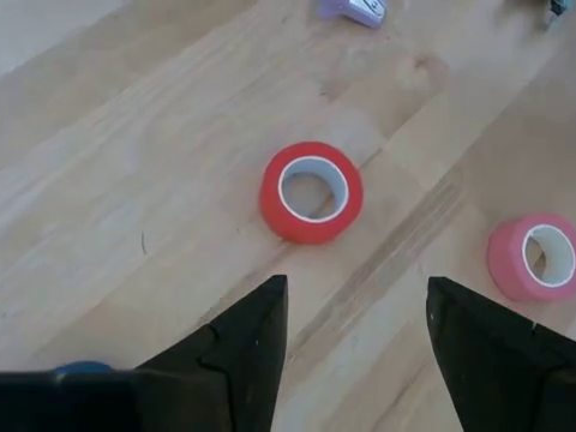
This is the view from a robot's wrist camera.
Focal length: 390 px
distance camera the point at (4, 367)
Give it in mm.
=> 208 mm
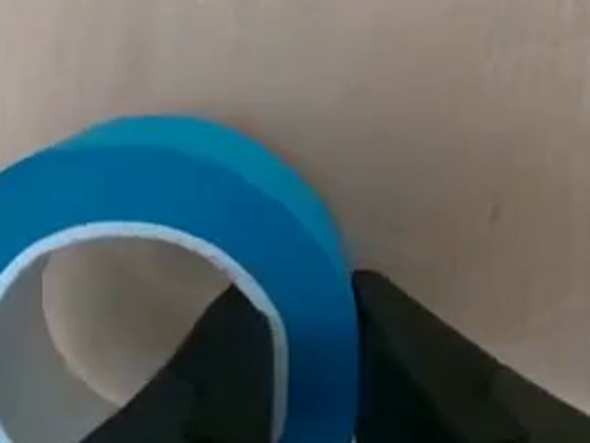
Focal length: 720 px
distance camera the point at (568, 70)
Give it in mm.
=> 101 mm
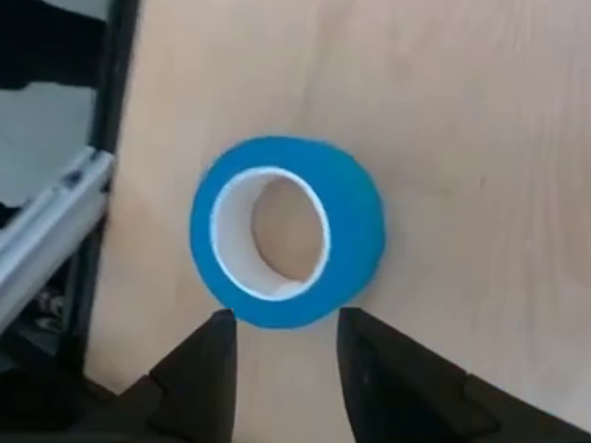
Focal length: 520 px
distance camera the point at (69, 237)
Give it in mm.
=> 212 mm
